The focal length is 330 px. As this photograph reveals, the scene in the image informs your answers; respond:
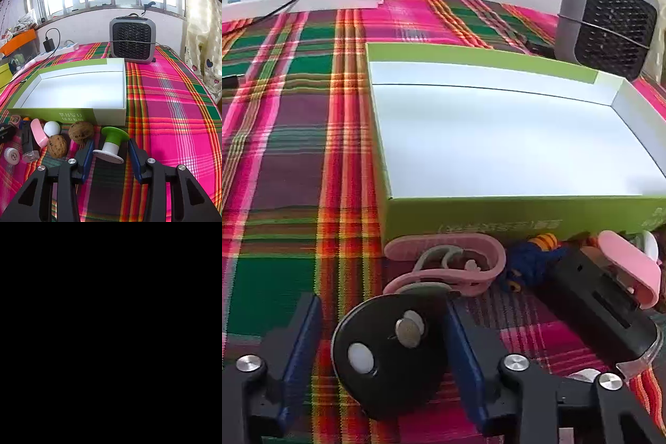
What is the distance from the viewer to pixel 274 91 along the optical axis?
0.654 ft

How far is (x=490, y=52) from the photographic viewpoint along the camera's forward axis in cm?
22.3

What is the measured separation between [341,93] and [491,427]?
8.58 inches

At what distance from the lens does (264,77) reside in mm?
211

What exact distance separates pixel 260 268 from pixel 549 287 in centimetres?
12.3

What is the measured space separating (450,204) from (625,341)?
0.310 feet

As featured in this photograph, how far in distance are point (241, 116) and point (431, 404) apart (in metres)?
0.204

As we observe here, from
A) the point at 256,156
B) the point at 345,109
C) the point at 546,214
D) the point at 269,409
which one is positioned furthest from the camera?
the point at 345,109

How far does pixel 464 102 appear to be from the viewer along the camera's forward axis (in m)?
0.225

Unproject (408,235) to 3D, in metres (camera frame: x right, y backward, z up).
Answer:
(-0.014, -0.127, -0.005)

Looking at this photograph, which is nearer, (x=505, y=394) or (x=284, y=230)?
(x=505, y=394)

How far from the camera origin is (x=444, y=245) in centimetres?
13.1

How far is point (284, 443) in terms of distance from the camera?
85mm

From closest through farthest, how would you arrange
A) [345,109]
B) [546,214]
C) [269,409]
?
1. [269,409]
2. [546,214]
3. [345,109]

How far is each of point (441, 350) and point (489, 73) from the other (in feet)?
0.693

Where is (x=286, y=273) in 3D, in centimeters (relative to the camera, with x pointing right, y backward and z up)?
(-6.6, -12.5, -2.2)

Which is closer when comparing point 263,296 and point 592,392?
point 592,392

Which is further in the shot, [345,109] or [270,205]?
[345,109]

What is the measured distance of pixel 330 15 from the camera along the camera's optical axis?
0.315m

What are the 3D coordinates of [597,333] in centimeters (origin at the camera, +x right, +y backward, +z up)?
(6.6, -12.1, -4.6)

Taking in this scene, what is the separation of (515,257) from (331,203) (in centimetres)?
8.9

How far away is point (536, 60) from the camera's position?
0.765ft

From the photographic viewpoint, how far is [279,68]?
0.222 meters
